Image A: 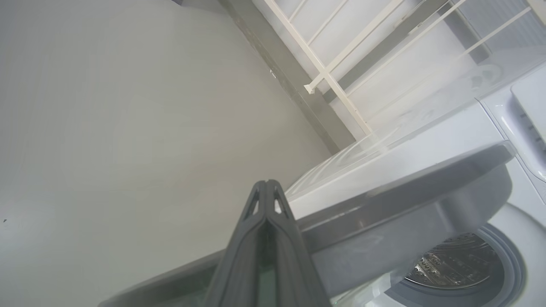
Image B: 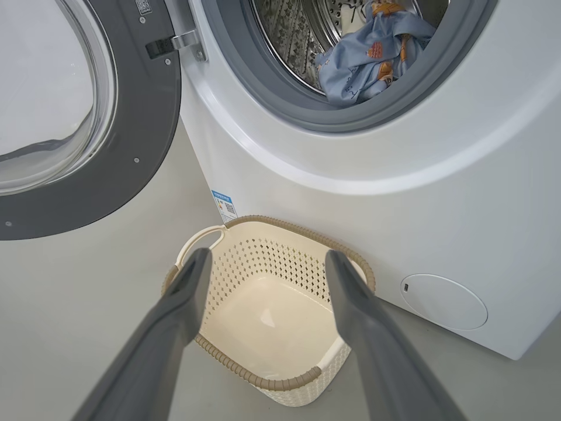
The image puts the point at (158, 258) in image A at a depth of 45.0 centimetres.
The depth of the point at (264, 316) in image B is 49.5 centimetres.
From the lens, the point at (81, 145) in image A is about 42.5 centimetres away.
